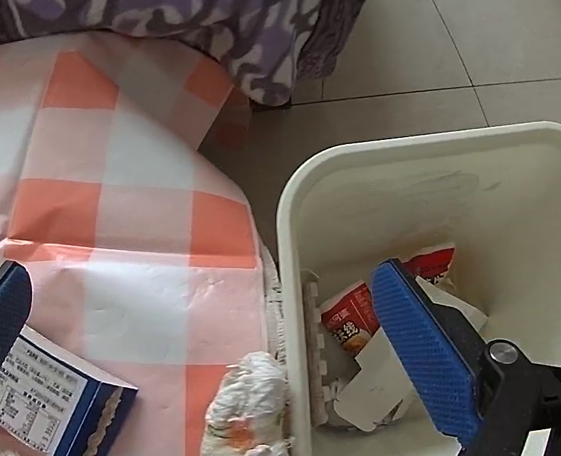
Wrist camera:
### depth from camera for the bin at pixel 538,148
about 24.2 cm

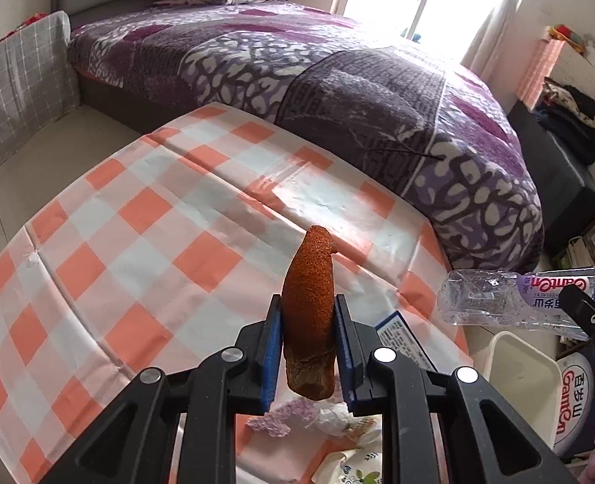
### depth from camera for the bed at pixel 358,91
about 40.8 cm

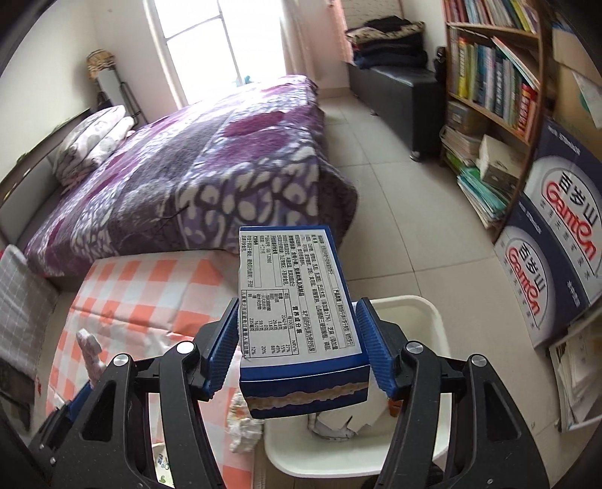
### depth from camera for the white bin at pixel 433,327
about 25.2 cm

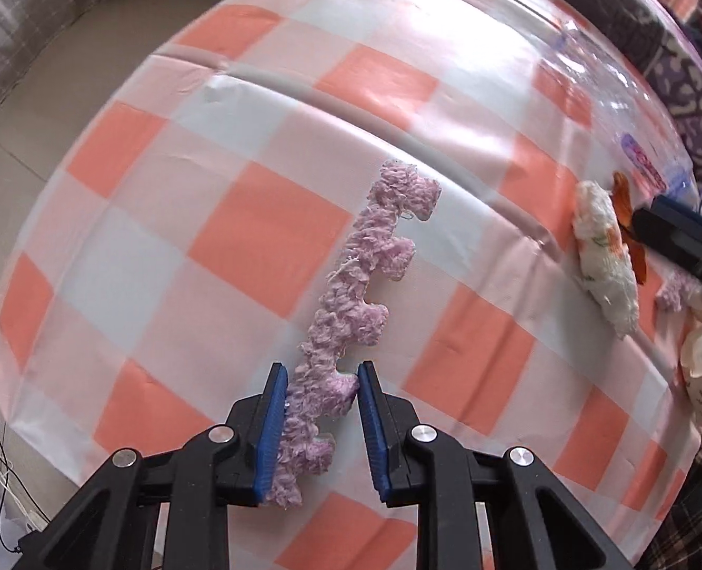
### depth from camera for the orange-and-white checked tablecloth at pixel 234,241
about 13.4 cm

